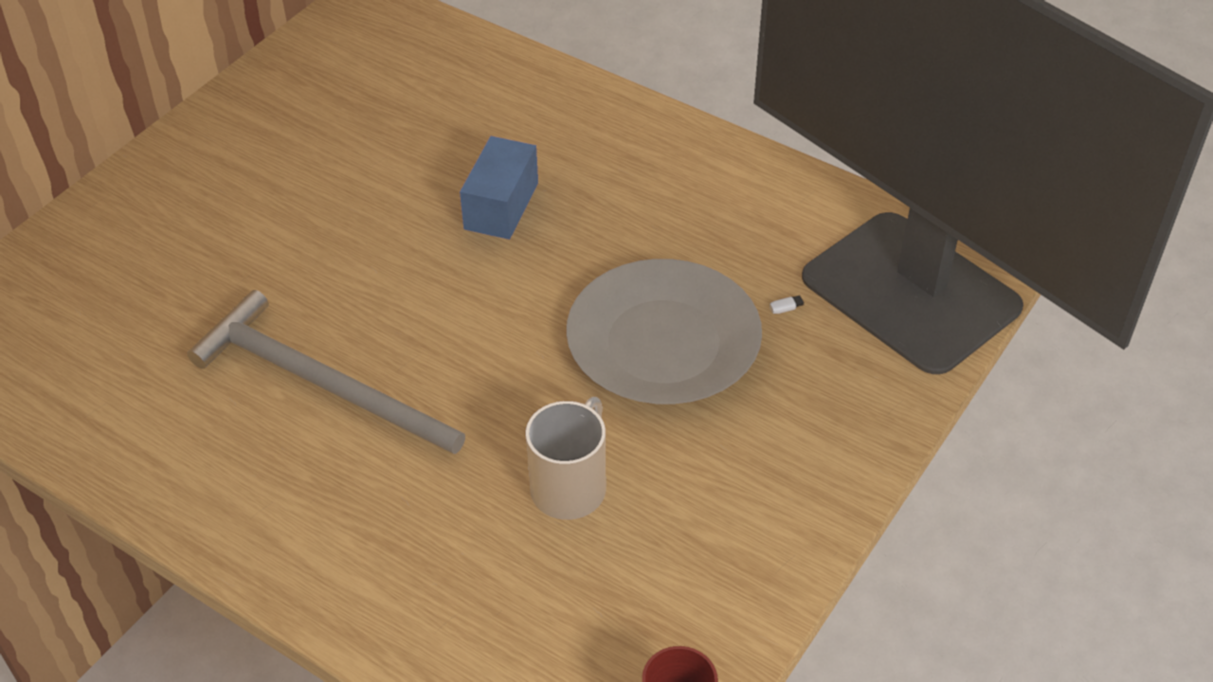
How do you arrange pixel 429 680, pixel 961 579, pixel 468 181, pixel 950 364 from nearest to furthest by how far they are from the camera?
pixel 429 680, pixel 950 364, pixel 468 181, pixel 961 579

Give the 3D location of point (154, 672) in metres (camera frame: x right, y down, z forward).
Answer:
(-0.708, 0.519, 2.406)

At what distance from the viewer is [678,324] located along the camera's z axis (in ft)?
5.787

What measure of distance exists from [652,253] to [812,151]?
4.733 ft

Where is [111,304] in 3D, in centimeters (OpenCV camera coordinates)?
(-57.9, -4.3, 179.6)

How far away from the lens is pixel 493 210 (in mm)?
1835

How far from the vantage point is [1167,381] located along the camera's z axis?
2786 millimetres

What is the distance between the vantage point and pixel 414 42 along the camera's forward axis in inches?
83.54

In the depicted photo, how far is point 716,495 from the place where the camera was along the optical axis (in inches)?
63.32

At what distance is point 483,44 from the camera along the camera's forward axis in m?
2.117

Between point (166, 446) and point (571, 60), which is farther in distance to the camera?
point (571, 60)

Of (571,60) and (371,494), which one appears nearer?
(371,494)

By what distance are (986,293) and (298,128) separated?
89.9 cm

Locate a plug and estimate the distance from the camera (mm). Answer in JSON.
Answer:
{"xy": [786, 304], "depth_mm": 1775}

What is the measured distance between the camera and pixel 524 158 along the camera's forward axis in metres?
1.867

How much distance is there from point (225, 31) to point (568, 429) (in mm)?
827

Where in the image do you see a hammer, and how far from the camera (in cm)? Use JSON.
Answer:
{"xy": [316, 372], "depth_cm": 169.3}

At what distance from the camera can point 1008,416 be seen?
2735 mm

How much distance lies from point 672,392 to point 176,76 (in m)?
0.820
